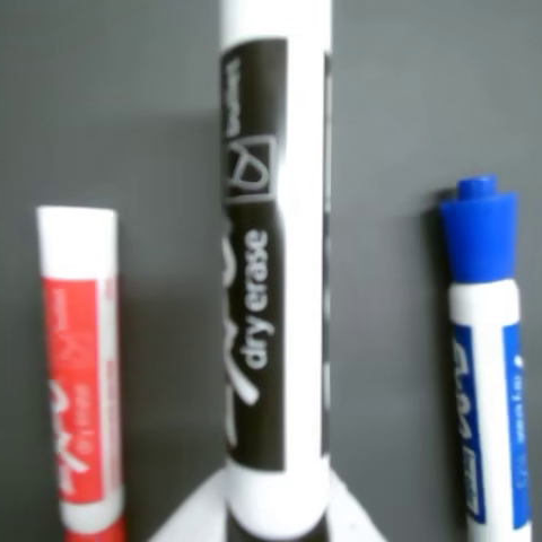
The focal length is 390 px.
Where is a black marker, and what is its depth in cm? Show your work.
Location: (276, 283)
Endpoints: (222, 271), (327, 270)
Apparent size = sqrt((327 - 222)^2 + (271 - 270)^2) = 105 px
Physical size: about 1.7 cm
Depth = focal length * physical size / apparent size = 390 * 1.7 / 105 = 6.3 cm
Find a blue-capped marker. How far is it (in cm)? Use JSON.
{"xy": [489, 361], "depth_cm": 10.8}
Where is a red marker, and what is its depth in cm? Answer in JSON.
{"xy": [79, 374], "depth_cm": 10.5}
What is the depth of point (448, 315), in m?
0.12
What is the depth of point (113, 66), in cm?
11.0
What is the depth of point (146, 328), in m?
0.12
